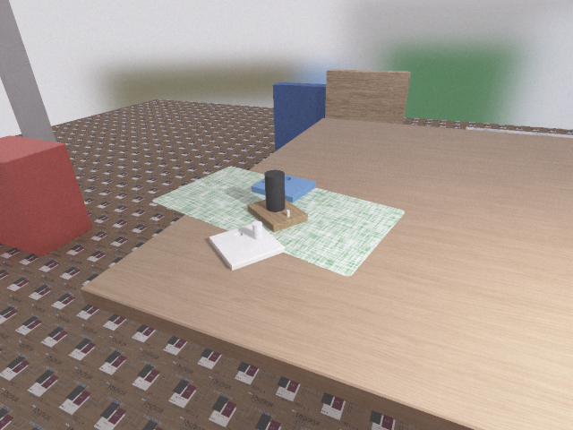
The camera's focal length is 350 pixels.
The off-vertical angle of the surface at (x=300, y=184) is 89 deg.
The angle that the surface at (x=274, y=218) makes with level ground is 1 deg.
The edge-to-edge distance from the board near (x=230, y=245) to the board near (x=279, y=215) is 1.3 centimeters.
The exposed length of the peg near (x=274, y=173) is 6.8 centimeters.
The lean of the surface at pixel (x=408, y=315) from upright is 90 deg.
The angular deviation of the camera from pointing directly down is 62 deg.
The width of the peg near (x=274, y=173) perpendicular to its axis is 3.6 centimeters.
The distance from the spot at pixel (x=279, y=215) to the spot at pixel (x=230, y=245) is 11.6 centimeters.
